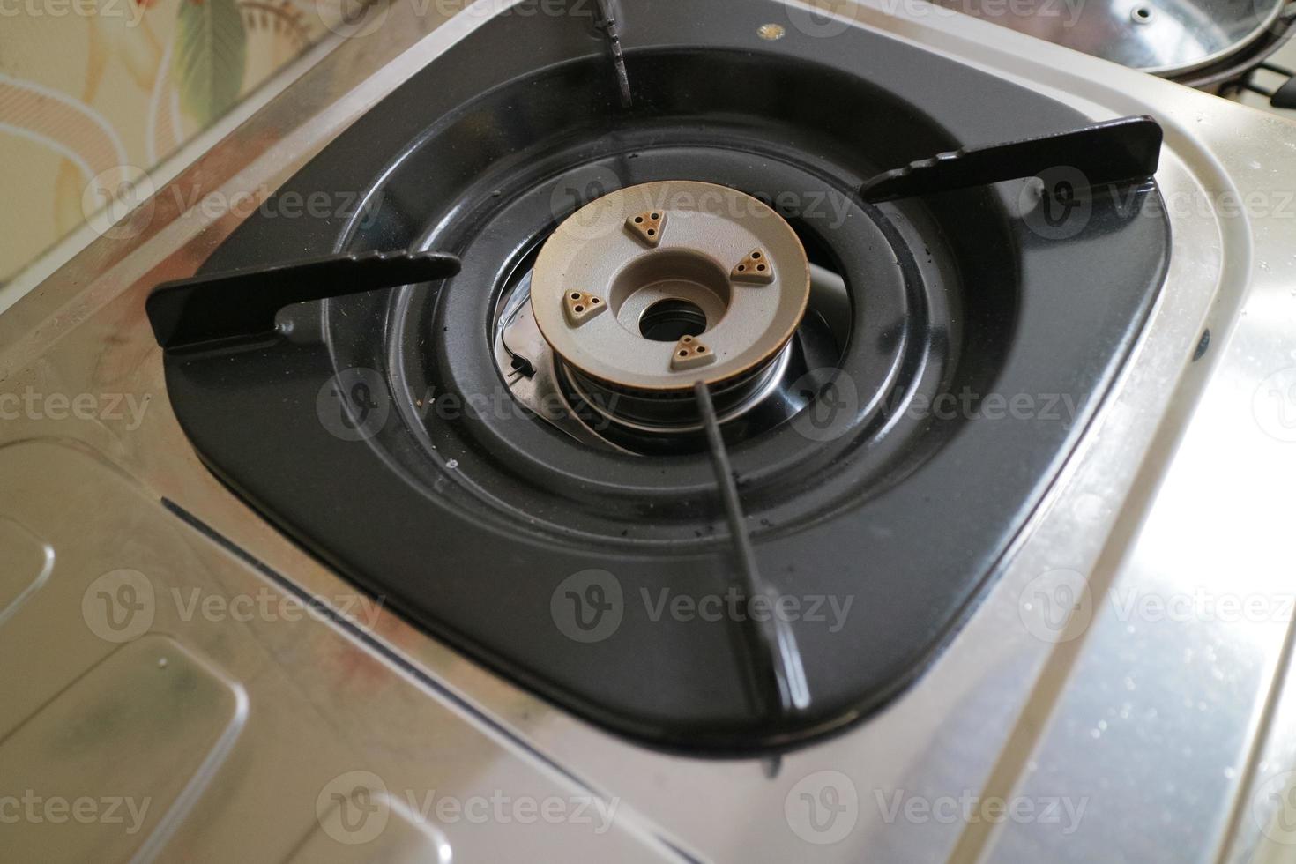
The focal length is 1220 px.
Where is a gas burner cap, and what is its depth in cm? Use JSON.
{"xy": [672, 286], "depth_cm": 45.0}
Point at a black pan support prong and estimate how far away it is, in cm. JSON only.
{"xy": [758, 635], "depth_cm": 31.6}
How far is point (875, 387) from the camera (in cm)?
39.6
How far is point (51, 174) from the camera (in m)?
0.45
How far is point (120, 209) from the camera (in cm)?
47.2
